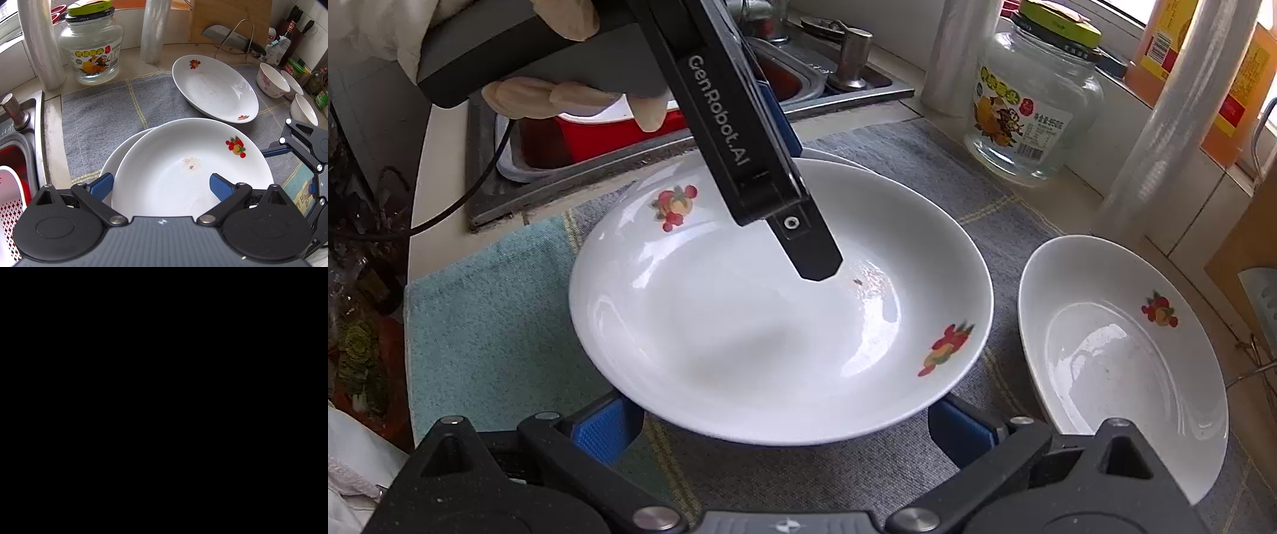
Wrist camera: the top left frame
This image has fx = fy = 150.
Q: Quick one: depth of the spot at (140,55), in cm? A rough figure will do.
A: Around 32 centimetres.
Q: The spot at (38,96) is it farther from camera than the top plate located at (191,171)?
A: Yes.
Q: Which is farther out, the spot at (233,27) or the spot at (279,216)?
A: The spot at (233,27).
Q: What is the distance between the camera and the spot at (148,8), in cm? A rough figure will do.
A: Around 20 centimetres.
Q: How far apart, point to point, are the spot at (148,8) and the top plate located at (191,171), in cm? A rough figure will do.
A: Around 27 centimetres.
